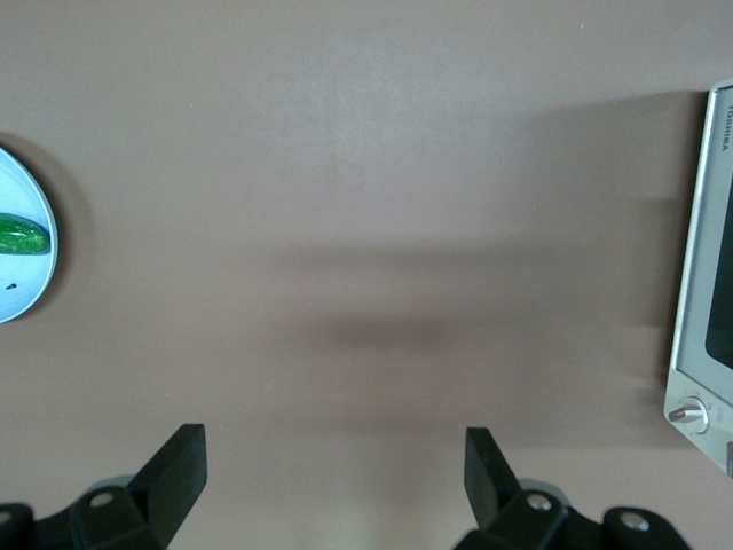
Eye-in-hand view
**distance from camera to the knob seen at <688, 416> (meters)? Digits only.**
0.46

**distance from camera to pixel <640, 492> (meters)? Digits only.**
0.56

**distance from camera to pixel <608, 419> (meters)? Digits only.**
0.54

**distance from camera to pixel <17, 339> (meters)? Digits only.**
0.54

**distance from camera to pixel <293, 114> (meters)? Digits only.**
0.47

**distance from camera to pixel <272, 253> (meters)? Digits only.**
0.51

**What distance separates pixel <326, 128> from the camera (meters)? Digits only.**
0.48

